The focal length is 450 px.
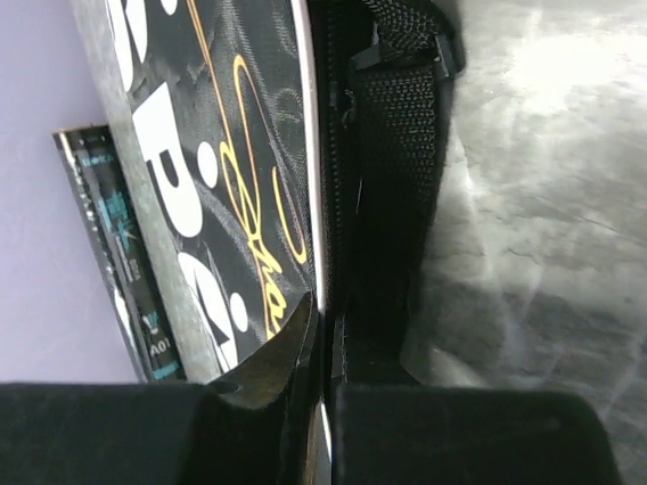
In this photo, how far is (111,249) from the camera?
60.6 cm

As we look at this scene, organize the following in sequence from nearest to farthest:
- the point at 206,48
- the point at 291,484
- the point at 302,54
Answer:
the point at 291,484
the point at 302,54
the point at 206,48

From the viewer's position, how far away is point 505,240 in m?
0.102

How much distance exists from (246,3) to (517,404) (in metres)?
0.144

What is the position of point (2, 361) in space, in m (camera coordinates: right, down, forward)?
(-0.424, 0.158, 0.610)

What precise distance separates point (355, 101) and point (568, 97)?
0.050 metres

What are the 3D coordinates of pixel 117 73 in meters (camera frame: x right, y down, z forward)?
(-0.194, -0.160, 0.432)

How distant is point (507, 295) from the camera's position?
0.106 meters

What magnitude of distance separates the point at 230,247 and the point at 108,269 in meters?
0.472

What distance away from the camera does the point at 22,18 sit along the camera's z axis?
1.836ft

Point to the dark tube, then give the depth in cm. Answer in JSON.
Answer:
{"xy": [117, 260], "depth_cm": 60.9}

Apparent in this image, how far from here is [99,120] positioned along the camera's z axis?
2.017ft

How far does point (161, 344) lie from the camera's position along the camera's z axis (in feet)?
2.134

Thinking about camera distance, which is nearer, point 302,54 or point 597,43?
point 597,43

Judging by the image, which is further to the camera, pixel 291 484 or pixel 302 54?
pixel 302 54

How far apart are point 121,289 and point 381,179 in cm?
58.4

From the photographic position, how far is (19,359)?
2.028 feet

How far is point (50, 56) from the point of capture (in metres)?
0.580
